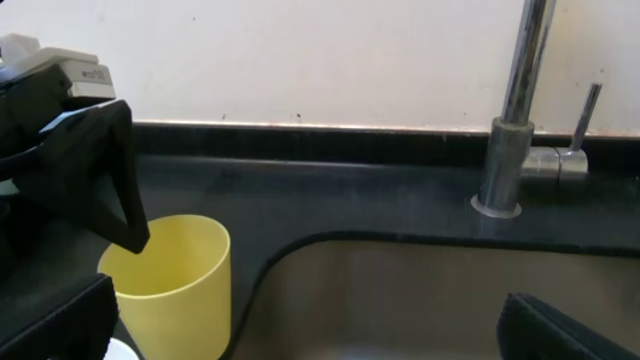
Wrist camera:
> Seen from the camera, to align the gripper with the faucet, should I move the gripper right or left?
right
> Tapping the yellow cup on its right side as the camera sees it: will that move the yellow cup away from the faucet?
yes
